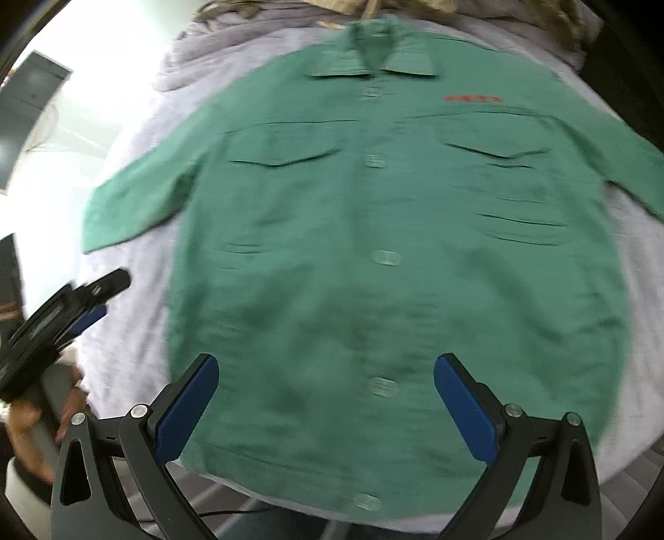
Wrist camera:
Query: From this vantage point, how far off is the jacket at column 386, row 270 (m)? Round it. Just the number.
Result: 0.22
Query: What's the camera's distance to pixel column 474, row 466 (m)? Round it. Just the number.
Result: 0.16
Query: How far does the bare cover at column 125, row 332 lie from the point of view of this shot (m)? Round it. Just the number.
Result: 0.31
